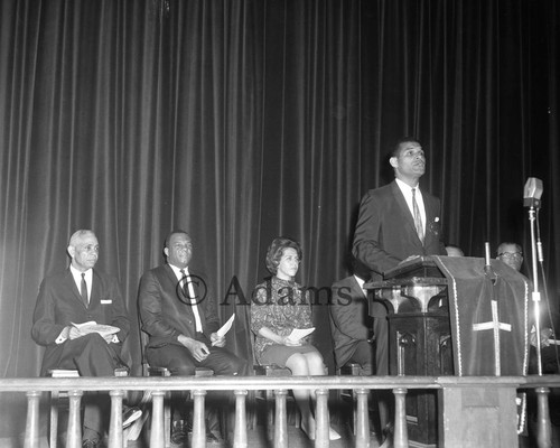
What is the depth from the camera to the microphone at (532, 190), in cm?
342.4
